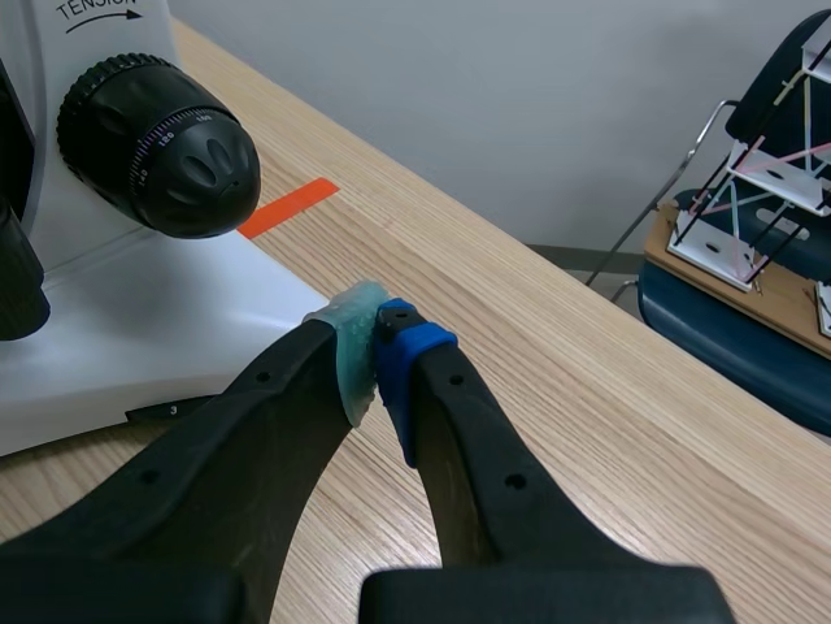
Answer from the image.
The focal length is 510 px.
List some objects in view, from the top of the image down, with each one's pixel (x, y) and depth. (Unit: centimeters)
1. dark blue chair: [784, 135]; 89.9 cm
2. white tensegrity structure: [748, 174]; 86.1 cm
3. orange tape strip: [318, 190]; 38.9 cm
4. white microscope: [130, 285]; 22.0 cm
5. brown wooden board: [784, 300]; 93.7 cm
6. dark blue chair: [787, 376]; 84.8 cm

